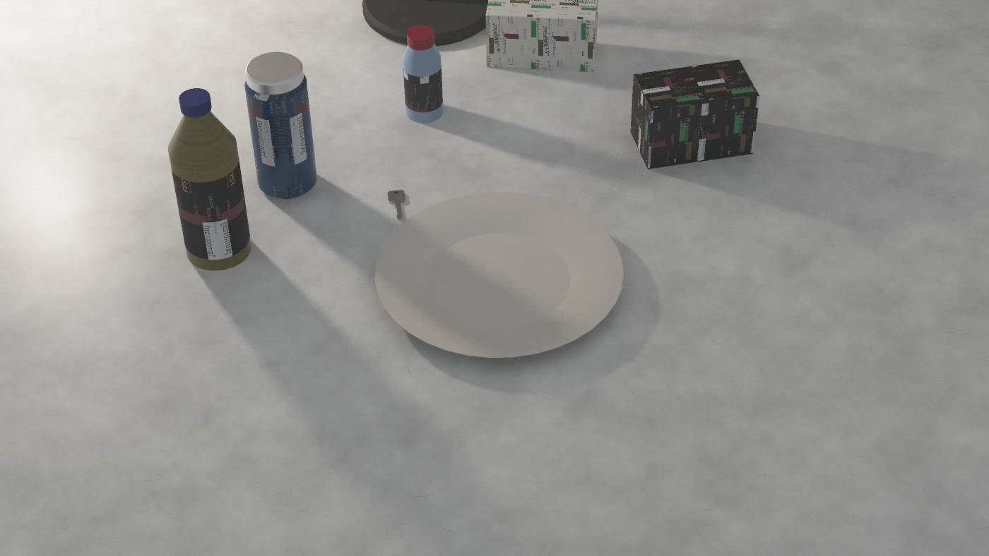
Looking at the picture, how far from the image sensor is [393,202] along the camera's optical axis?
5.974ft

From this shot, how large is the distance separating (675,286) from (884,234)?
0.774ft

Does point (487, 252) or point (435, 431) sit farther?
point (487, 252)

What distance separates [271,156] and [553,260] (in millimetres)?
317

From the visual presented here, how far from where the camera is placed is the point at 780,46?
79.99 inches

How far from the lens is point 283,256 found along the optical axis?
5.780 feet

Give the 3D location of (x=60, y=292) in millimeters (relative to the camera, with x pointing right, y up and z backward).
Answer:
(-440, -15, -1725)

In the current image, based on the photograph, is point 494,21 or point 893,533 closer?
point 893,533

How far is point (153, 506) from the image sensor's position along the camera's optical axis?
4.967ft

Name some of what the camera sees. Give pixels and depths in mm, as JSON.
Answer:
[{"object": "key", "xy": [397, 200], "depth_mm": 1821}, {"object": "plate", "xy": [499, 274], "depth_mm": 1730}]

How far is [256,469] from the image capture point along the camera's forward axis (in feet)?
5.069

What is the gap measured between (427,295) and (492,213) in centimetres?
13.7

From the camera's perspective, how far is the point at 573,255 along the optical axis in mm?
1746

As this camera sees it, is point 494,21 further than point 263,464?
Yes

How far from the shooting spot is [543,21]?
1956mm

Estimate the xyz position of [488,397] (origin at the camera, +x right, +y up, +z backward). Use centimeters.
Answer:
(-0.6, -11.3, -160.8)

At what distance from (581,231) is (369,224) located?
0.225 m

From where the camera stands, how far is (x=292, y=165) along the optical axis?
1796mm
